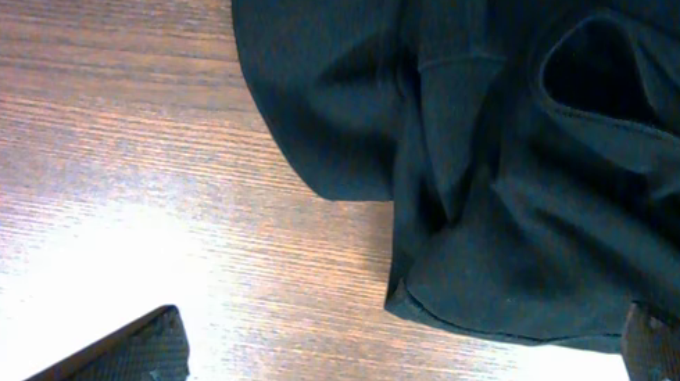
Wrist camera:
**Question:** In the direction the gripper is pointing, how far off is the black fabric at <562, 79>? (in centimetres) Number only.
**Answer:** 7.2

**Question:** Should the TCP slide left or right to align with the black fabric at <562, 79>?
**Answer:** right

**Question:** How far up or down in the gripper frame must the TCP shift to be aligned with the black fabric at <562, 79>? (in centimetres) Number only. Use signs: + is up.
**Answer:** 3.4

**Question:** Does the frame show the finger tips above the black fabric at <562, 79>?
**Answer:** no

